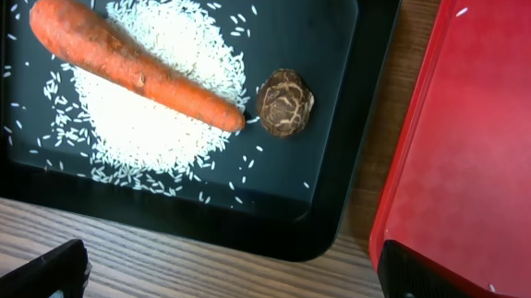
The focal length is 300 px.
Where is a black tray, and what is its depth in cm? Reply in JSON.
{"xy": [319, 38], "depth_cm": 19.9}
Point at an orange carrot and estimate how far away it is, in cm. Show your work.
Position in the image: (133, 65)
Opposite edges: (33, 6), (216, 128)
Span in pixels = sqrt((216 - 33)**2 + (128 - 6)**2) = 220 px
True span ~ 13.0 cm
Distance = focal length * true span / span in pixels = 300 * 13.0 / 220 = 17.7 cm
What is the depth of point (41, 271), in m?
0.07
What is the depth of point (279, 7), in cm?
19.7
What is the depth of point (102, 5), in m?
0.21
